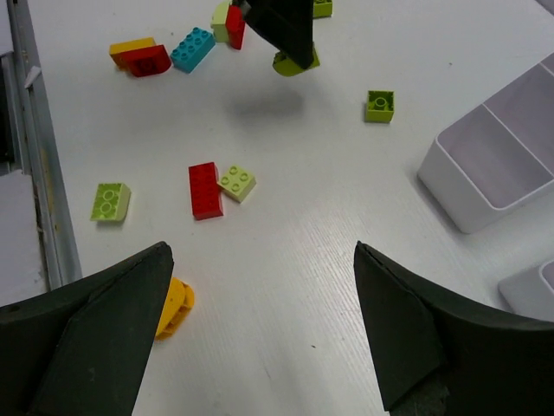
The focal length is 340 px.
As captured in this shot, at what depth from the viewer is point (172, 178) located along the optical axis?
1.390 ft

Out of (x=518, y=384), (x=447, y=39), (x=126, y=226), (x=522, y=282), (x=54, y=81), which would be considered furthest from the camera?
(x=54, y=81)

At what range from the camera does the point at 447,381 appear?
7.0cm

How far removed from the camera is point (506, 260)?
348 millimetres

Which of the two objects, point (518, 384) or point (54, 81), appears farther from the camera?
point (54, 81)

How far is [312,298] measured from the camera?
0.35 m

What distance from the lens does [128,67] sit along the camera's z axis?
1.626ft

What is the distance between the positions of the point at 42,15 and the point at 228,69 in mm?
367

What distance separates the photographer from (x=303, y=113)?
44.2 centimetres

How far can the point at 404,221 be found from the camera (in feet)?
1.23

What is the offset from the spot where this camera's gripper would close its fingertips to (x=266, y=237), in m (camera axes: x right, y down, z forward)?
(-0.006, 0.011, 0.233)

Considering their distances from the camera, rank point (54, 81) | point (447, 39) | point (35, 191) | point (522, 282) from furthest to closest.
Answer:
point (54, 81), point (447, 39), point (35, 191), point (522, 282)

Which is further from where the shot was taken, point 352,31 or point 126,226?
point 352,31

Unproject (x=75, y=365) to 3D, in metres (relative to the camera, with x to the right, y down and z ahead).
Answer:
(-0.047, 0.036, 0.079)

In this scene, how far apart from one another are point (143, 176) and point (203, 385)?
25.6 centimetres

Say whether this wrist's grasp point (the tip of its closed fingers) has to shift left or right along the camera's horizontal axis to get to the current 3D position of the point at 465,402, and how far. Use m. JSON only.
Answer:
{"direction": "right", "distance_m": 0.044}

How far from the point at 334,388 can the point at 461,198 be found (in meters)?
0.22

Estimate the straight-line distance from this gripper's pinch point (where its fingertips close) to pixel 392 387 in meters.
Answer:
0.07

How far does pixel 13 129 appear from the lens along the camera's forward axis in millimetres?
481

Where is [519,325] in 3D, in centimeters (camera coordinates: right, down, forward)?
(4.5, 2.1, 6.2)

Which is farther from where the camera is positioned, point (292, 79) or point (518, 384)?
point (292, 79)

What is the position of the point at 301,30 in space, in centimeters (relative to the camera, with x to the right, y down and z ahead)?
(2.3, -17.3, 32.0)

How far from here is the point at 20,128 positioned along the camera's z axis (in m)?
0.48

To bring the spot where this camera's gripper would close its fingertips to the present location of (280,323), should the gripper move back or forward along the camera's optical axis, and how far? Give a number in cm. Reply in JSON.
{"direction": "forward", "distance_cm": 19.6}

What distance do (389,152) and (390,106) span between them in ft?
0.19

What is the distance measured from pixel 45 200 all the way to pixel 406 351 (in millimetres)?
483
